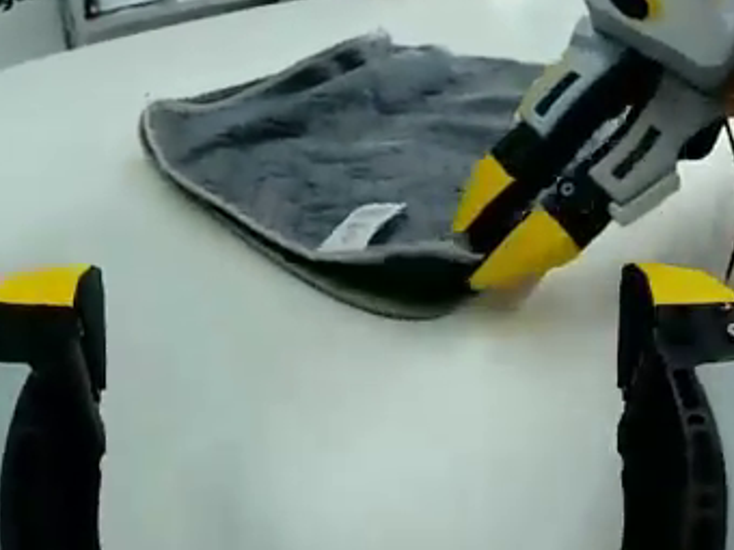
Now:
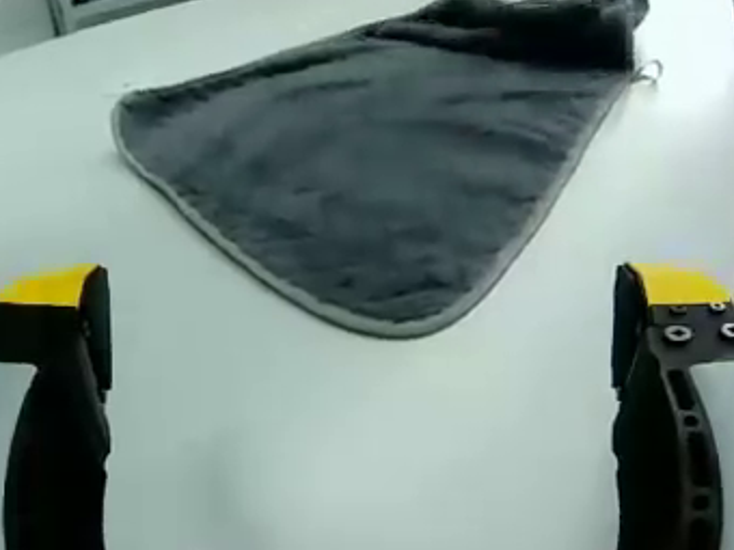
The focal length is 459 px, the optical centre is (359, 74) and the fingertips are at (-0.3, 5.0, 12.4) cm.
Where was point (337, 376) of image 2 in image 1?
[346, 381]
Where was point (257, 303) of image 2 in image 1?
[277, 304]
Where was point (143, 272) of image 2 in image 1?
[160, 276]
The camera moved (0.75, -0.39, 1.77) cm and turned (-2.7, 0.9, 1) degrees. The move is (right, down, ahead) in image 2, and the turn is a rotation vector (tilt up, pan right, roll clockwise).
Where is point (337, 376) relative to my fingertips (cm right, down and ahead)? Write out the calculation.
Match in image 1: (346, 381)
Lens distortion: too large to triangulate
Estimated depth ≈ 14.7 cm
Right of the camera ≈ -0.8 cm
Down from the camera ≈ 11.5 cm
From the fingertips = (right, down, depth) - fingertips = (-0.8, 11.5, 14.7) - (-0.3, 5.0, 12.4) = (-0.5, 6.5, 2.3) cm
Between the fingers? no
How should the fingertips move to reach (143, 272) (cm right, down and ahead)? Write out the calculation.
Match in image 1: (160, 276)
Lens distortion: too large to triangulate
Estimated depth ≈ 20.5 cm
Right of the camera ≈ -11.3 cm
Down from the camera ≈ 10.4 cm
From the fingertips = (right, down, depth) - fingertips = (-11.3, 10.4, 20.5) - (-0.3, 5.0, 12.4) = (-11.0, 5.4, 8.1) cm
Between the fingers? no
